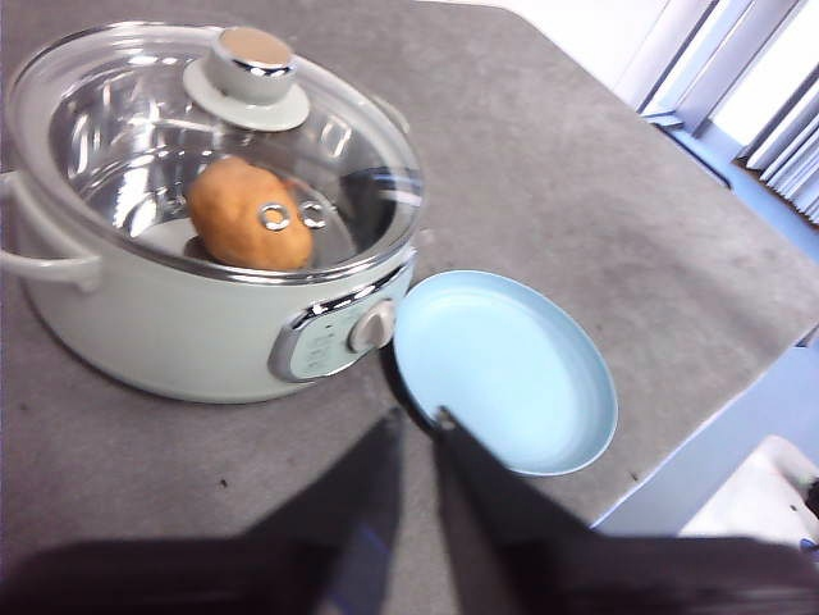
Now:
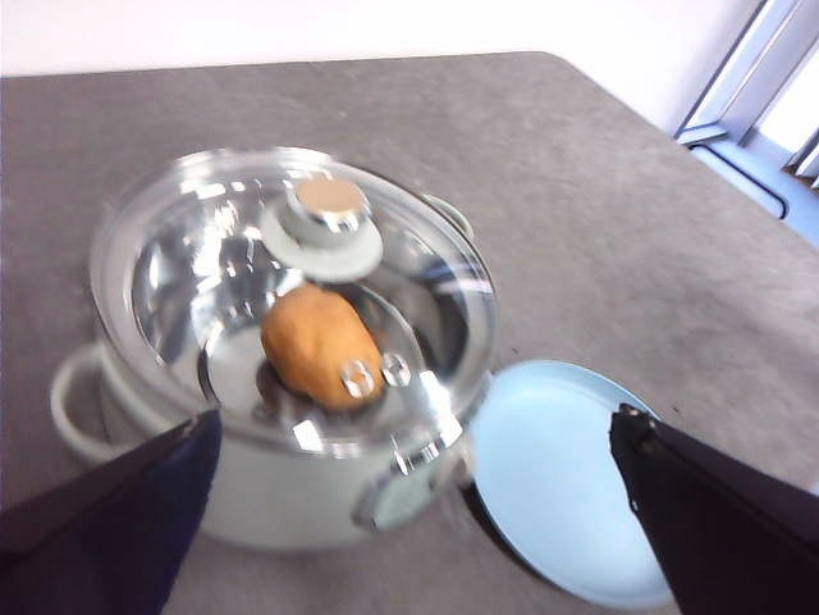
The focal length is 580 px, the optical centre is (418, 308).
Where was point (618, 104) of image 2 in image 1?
[572, 64]
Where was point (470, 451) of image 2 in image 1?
[388, 317]
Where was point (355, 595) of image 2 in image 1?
[271, 457]
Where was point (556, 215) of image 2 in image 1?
[501, 152]
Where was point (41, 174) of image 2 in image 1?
out of view
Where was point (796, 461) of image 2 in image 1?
[708, 381]
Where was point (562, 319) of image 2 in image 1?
[498, 242]
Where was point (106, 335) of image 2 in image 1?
[21, 160]
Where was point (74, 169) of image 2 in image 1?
[11, 58]
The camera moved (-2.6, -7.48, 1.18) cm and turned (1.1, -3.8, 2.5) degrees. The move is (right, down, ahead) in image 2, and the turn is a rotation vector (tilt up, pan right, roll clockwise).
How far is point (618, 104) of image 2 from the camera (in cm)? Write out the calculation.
In image 1: (572, 64)
Lens distortion: small
With the camera's turn undone = (572, 64) rotated by (-1.1, 3.8, -2.5) degrees = (602, 65)
Parallax in y = 65 - 104 = -39 px
Pixels from centre = 65 - 308 = -243 px
Depth = (focal length * move down - pixels from centre * move ahead) / parallax = (580 * (-7.48) - (-243) * 1.18) / (-39) = (-4338.4 - (-286.74)) / (-39) = -4051.66 / (-39) = 103.9 cm
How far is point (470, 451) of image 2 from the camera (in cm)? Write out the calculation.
In image 1: (388, 317)
Lens distortion: small
With the camera's turn undone = (388, 317) rotated by (-1.1, 3.8, -2.5) degrees = (427, 329)
Parallax in y = 329 - 451 = -122 px
Pixels from centre = 329 - 308 = 21 px
Depth = (focal length * move down - pixels from centre * move ahead) / parallax = (580 * (-7.48) - 21 * 1.18) / (-122) = (-4338.4 - 24.78) / (-122) = -4363.18 / (-122) = 35.8 cm
